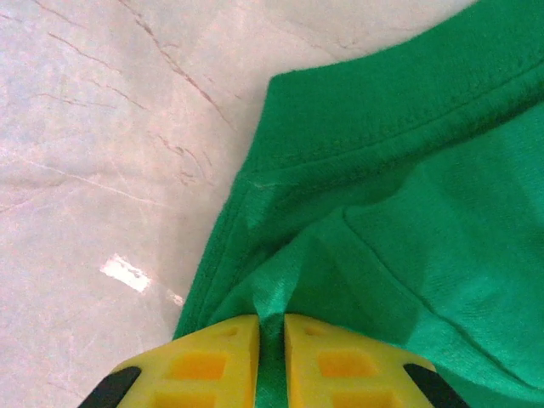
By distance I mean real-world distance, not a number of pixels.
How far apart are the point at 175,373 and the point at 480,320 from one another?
0.239 ft

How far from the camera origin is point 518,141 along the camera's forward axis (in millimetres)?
78

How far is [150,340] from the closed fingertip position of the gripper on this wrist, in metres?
0.03

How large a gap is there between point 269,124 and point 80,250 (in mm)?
60

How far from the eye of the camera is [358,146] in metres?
0.08

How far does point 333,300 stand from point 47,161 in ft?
0.26

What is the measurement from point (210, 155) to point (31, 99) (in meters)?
0.05

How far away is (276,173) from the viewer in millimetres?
81

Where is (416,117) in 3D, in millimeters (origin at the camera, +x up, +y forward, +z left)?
(21, 78, -35)

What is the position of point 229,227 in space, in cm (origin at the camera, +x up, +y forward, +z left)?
(-0.6, 8.4, 0.9)

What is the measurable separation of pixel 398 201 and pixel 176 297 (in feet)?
0.21

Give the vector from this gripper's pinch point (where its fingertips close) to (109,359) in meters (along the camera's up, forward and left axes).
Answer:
(-0.009, 0.003, 0.046)

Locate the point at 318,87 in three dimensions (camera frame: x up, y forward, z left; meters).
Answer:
(0.028, 0.079, -0.012)

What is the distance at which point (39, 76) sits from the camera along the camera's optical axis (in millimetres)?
79

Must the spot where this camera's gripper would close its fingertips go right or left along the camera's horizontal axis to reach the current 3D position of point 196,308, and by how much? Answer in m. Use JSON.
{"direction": "left", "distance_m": 0.020}

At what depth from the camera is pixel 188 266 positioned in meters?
0.09

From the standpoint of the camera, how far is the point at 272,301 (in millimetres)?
82

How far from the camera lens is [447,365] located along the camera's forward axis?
8.6 centimetres

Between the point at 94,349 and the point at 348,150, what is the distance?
8.9 cm

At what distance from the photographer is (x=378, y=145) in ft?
0.26

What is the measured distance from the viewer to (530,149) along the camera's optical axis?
0.256ft
